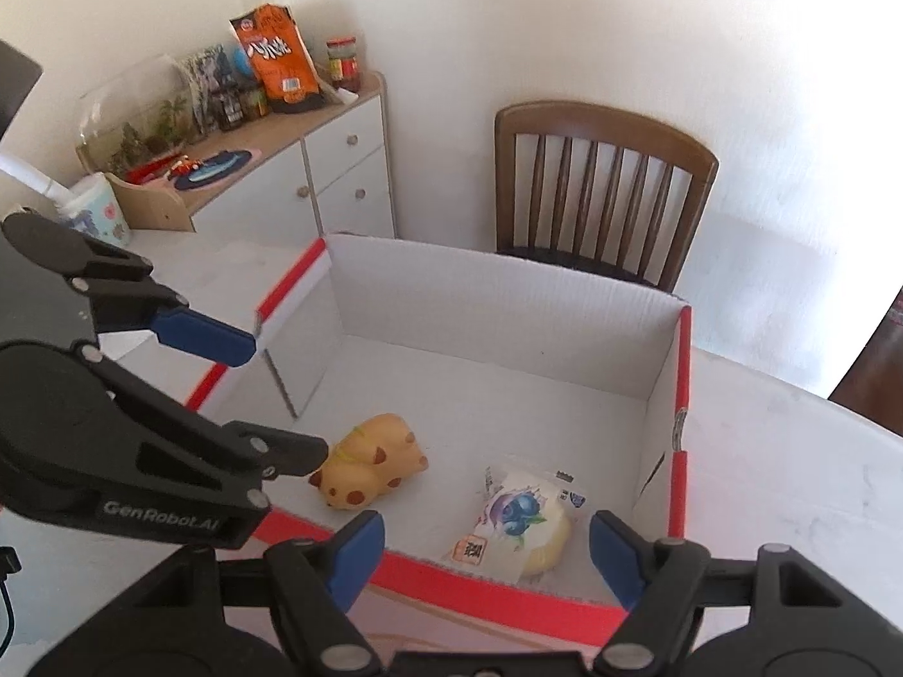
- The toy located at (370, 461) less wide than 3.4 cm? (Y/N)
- N
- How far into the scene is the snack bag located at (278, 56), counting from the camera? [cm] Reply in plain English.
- From the lens, the snack bag located at (278, 56) is about 67.9 cm away.
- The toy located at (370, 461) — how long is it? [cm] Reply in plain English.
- The maximum extent of the toy located at (370, 461) is roughly 7.3 cm.
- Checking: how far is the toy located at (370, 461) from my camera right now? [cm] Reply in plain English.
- Looking through the camera, the toy located at (370, 461) is about 29.5 cm away.
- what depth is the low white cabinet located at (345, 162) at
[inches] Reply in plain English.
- Relative to the camera, the low white cabinet located at (345, 162) sits at a depth of 34.6 in.
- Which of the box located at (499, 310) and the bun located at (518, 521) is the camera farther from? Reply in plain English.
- Given the box located at (499, 310) and the bun located at (518, 521), the farther one from the lens is the box.
